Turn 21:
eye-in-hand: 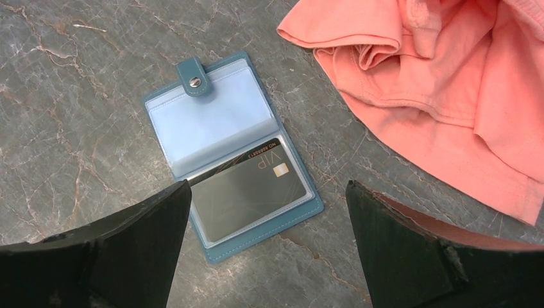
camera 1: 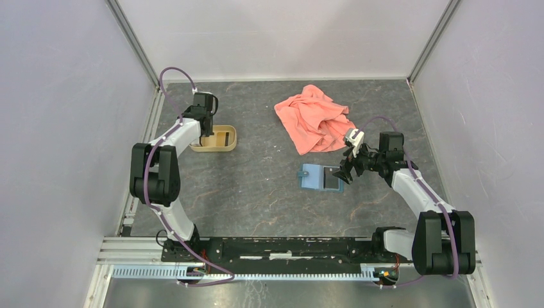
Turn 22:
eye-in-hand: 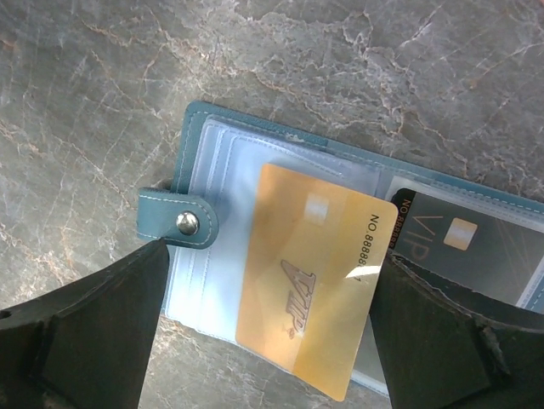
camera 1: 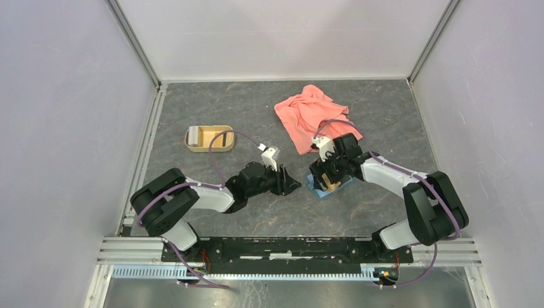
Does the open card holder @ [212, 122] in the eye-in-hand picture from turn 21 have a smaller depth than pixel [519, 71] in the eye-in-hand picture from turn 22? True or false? False.
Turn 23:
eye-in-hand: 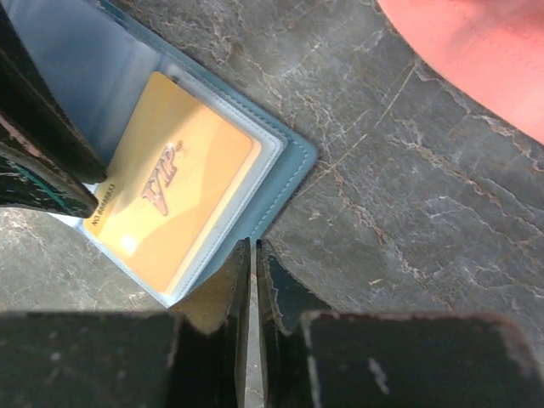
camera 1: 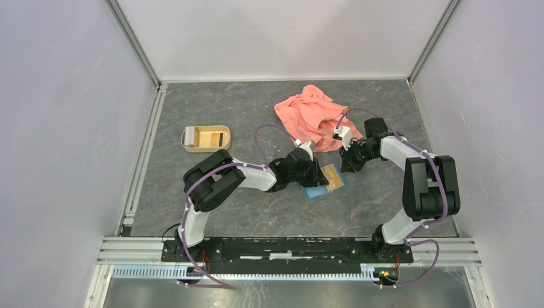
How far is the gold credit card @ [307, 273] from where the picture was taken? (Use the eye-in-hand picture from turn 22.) Roughly 5.4 inches.
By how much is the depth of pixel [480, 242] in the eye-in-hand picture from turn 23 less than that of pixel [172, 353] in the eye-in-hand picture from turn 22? 1.6 inches.
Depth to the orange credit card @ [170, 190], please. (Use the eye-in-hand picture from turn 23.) Roughly 6.3 inches.
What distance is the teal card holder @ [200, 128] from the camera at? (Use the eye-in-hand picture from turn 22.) Roughly 6.0 inches.
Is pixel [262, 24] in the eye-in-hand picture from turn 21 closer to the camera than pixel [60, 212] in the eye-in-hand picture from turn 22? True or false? False.
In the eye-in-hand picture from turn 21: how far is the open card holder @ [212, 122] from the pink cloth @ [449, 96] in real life Roughly 7.9 inches.
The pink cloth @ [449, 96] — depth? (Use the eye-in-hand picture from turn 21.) Roughly 9.2 inches.
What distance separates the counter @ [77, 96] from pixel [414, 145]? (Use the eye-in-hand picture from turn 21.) Roughly 11.9 inches.
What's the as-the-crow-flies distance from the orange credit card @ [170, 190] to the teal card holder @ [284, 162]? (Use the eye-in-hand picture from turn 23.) Roughly 2.0 inches.
